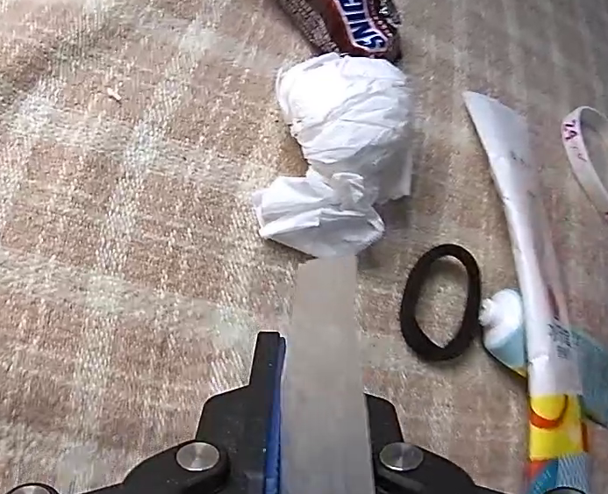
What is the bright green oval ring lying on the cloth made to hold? The ring isn't green; it's dark brown or black.
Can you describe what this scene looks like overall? Several small items lie on a beige and cream checked cloth, including crumpled white paper, a brown wrapper, a dark ring, a tube and a long narrow packet. Black gripper parts reach in from the bottom, with a pale flat strip between them.
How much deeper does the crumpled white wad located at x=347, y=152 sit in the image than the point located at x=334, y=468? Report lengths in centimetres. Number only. 9.2
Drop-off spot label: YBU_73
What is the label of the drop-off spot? YBU_73
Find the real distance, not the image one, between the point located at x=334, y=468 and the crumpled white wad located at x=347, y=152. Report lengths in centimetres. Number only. 11.0
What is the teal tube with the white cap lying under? The tube lies partly under the long narrow packet.
